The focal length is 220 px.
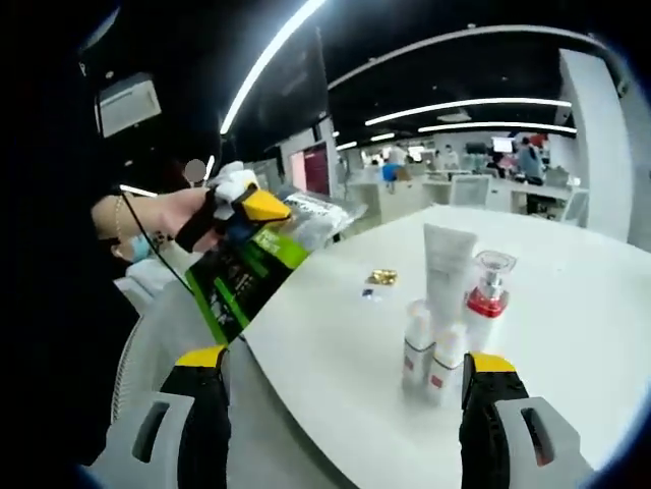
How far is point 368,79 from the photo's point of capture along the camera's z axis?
2822 mm

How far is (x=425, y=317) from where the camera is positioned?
0.582 feet

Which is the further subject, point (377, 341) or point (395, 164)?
point (395, 164)

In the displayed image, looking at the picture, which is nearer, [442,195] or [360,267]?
[360,267]

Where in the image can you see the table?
(570, 305)

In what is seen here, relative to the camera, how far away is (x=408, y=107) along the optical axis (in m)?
3.766

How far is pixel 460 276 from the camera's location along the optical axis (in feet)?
0.569

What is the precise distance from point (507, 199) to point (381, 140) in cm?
391.0

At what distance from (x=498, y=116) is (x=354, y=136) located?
12.264 feet

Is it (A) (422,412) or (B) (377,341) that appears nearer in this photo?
(A) (422,412)

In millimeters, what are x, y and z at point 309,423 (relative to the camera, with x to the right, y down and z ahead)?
(-32, 198, 190)

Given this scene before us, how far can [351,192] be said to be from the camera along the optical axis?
362.3 centimetres

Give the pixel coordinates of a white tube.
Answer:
(447, 266)

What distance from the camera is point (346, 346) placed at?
1.010 feet

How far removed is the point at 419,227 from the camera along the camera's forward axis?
2.621 ft

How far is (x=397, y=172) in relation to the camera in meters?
2.848

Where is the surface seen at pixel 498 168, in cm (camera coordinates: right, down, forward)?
(301.3, -157.1, 294.2)

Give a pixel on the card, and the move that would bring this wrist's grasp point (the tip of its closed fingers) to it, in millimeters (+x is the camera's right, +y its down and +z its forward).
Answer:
[367,294], offset (51, 32, 308)

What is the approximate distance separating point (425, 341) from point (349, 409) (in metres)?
0.125

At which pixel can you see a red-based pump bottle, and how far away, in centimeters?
[485,290], 15.5 centimeters

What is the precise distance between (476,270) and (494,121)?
559.6cm

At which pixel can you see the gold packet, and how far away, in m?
(381, 276), 0.498 m
